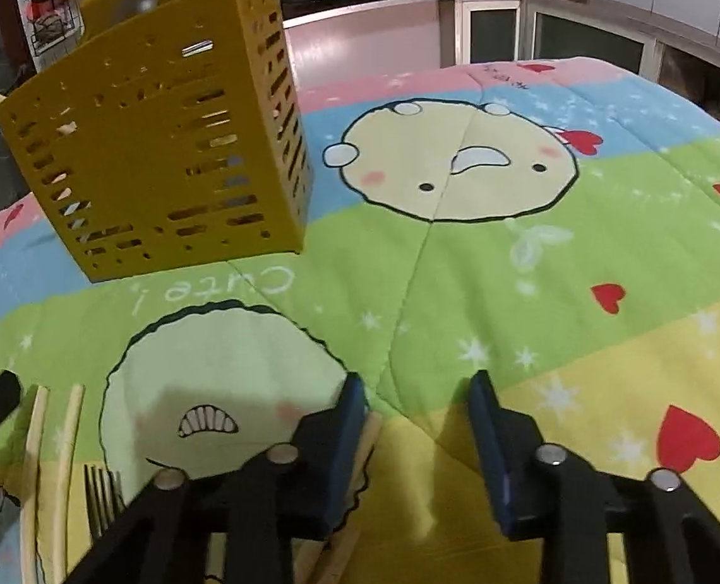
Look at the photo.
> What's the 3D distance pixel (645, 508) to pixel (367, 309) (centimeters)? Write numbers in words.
Twelve centimetres.
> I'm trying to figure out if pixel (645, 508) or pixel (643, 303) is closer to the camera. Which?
Pixel (645, 508).
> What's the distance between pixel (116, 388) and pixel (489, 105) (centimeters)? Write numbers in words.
Twenty-nine centimetres.
